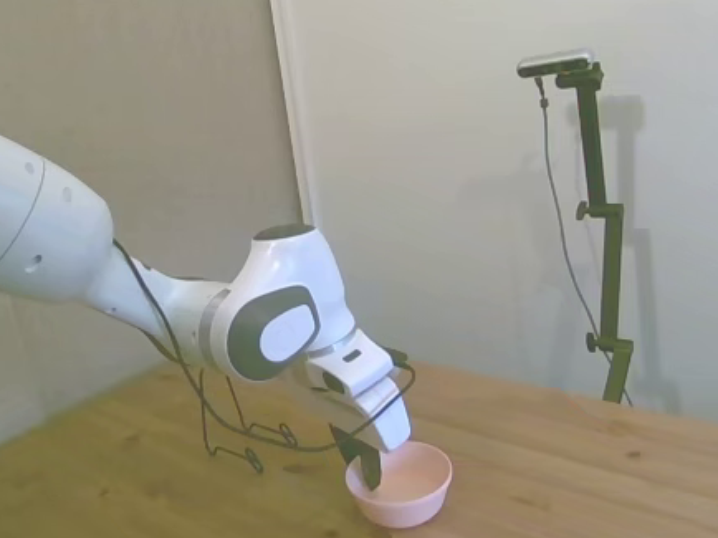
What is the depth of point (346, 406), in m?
0.735
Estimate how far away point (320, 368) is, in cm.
69.8
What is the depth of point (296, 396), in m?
0.834
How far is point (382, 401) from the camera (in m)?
0.686
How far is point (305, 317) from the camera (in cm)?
65.1
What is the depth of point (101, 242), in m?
0.509
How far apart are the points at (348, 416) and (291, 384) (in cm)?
11.9
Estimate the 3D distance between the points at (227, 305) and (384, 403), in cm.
19.7
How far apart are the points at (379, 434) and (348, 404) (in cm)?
5.8
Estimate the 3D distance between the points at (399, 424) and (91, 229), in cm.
37.8
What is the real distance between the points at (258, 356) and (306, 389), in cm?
19.6
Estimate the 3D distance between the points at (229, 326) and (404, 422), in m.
0.223
